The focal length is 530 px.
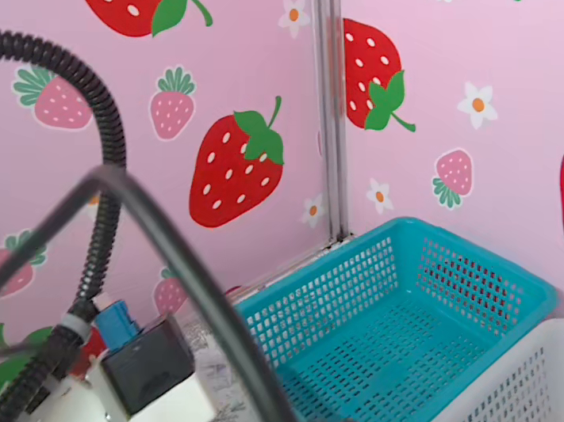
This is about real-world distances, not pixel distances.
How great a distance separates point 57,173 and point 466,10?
0.559 metres

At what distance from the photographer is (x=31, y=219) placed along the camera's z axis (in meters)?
0.700

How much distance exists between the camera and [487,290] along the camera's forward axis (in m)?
0.709

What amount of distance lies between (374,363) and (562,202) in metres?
0.307

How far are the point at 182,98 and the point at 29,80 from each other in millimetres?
194

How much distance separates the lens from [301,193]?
960 millimetres

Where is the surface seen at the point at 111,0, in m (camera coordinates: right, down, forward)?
(-0.208, -0.248, 0.661)

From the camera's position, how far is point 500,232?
2.399ft

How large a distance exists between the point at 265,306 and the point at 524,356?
0.999 feet

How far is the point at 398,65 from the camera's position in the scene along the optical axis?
2.560ft

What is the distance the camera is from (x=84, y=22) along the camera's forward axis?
25.70 inches

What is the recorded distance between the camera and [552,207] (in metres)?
0.651

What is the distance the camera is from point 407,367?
69.6 centimetres

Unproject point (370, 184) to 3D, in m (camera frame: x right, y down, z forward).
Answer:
(0.158, -0.047, 0.923)

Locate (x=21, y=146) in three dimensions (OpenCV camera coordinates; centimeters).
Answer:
(-30.7, -7.7, 66.3)

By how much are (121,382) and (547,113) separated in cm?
57.1

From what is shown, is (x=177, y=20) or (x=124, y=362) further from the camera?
(x=177, y=20)

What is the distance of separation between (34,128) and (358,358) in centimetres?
48.7

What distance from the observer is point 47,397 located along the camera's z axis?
0.242 metres
